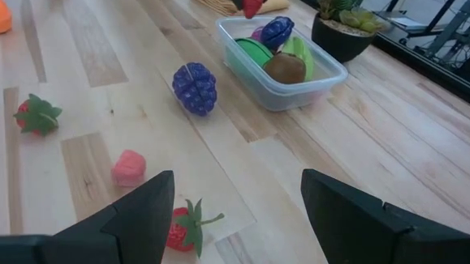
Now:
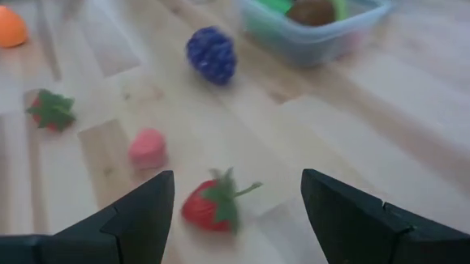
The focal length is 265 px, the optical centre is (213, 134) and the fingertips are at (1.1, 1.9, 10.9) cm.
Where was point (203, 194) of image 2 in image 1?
[176, 220]
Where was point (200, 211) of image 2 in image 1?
[173, 234]
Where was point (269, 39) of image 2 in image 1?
[246, 80]
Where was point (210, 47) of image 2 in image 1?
[195, 82]
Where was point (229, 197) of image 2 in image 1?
[197, 223]
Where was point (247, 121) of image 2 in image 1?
[218, 154]
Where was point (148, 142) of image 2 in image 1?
[130, 163]
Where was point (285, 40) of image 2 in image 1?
[259, 85]
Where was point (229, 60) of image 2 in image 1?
[210, 97]
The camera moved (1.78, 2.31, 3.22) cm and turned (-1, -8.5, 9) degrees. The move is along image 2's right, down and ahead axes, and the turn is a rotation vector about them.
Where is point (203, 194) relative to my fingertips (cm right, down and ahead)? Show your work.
Same point in image 1: (176, 220)
Lens distortion: small
Without the rotation = (176, 220) rotated by (1, 8.5, -9) degrees = (229, 216)
Shift in x = 229 − 203 = 26 px
Pixels from centre = 229 − 213 = 16 px
Depth = (focal length × move right − pixels from centre × move ahead) / shift = (265 × 1.78 − 16 × 3.22) / 26 = (471.7 − 51.52) / 26 = 420.18 / 26 = 16.2 cm
Right of the camera = (x − centre x) × depth / focal length = (203 − 213) × 16.2 / 265 = -0.6 cm
Down from the camera = (y − centre y) × depth / focal length = (194 − 134) × 16.2 / 265 = 3.7 cm
Offset = (right, down, depth) − fingertips = (-0.6, 3.7, 16.2) − (1.1, 1.9, 10.9) = (-1.7, 1.8, 5.3) cm
Would closing now pinch that exact spot? no
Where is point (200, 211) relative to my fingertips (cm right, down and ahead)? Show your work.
Same point in image 1: (173, 234)
Lens distortion: small
Without the rotation = (173, 234) rotated by (1, 8.5, -9) degrees = (228, 230)
Shift in x = 228 − 200 = 28 px
Pixels from centre = 228 − 213 = 15 px
Depth = (focal length × move right − pixels from centre × move ahead) / shift = (265 × 1.78 − 15 × 3.22) / 28 = (471.7 − 48.3) / 28 = 423.4 / 28 = 15.1 cm
Right of the camera = (x − centre x) × depth / focal length = (200 − 213) × 15.1 / 265 = -0.7 cm
Down from the camera = (y − centre y) × depth / focal length = (211 − 134) × 15.1 / 265 = 4.4 cm
Offset = (right, down, depth) − fingertips = (-0.7, 4.4, 15.1) − (1.1, 1.9, 10.9) = (-1.8, 2.5, 4.2) cm
Would closing now pinch that exact spot? no
